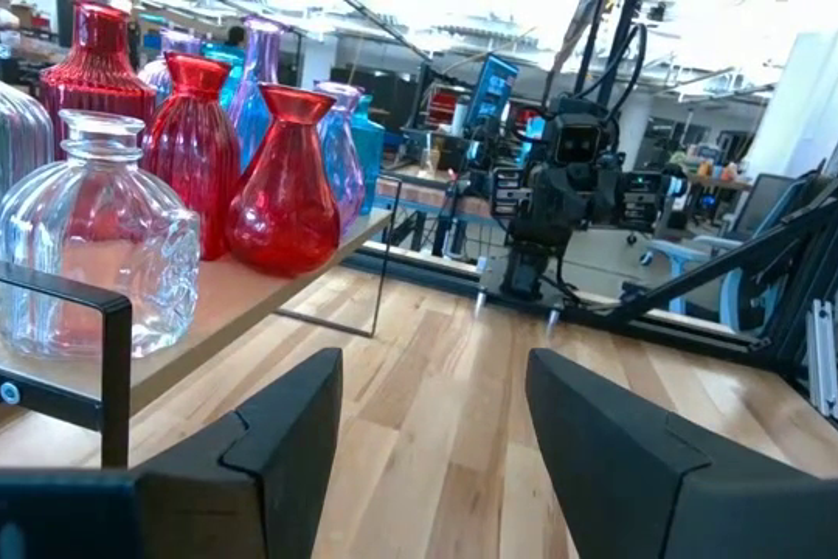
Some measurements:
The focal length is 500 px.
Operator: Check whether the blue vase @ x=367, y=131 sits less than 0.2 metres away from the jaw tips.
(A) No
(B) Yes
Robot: A
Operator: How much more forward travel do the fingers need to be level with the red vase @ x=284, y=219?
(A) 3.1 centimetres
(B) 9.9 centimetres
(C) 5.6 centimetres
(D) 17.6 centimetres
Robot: D
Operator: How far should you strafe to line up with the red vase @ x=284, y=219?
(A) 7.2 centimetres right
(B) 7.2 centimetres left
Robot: B
